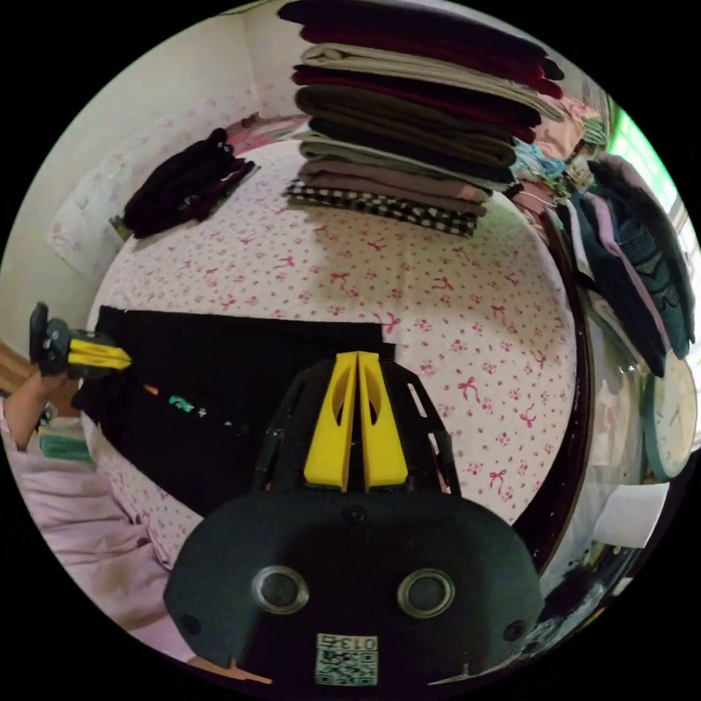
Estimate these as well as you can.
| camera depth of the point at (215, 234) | 343mm |
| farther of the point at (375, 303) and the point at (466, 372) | the point at (375, 303) |
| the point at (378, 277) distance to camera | 283mm |
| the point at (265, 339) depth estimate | 246mm |
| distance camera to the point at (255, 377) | 234mm |
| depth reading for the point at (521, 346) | 241mm |
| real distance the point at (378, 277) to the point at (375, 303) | 47mm |
